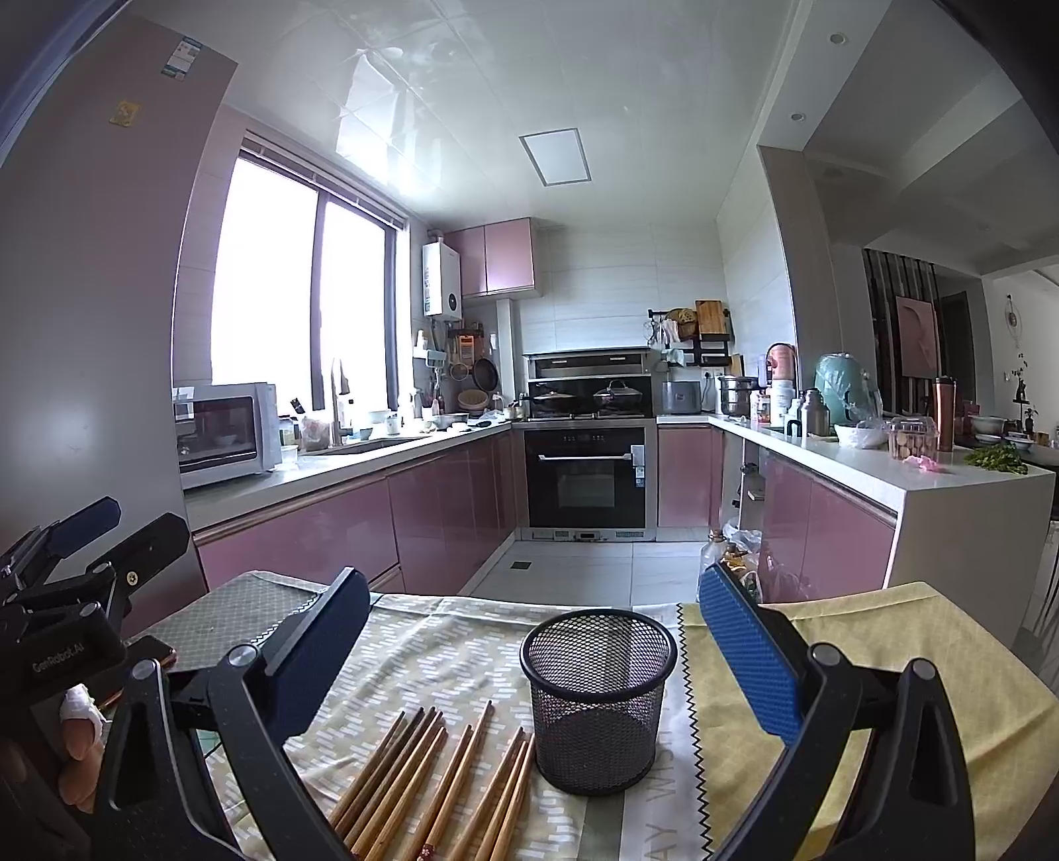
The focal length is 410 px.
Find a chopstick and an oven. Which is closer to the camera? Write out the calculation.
Chopstick: at (362, 778), depth ≈ 19.4 cm
Oven: at (590, 470), depth ≈ 253.0 cm
Depths: 19.4 < 253.0
Answer: chopstick
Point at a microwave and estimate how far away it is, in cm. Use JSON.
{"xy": [226, 426], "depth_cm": 83.4}
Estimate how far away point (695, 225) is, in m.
2.568
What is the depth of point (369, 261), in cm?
221.5
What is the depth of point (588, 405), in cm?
267.4
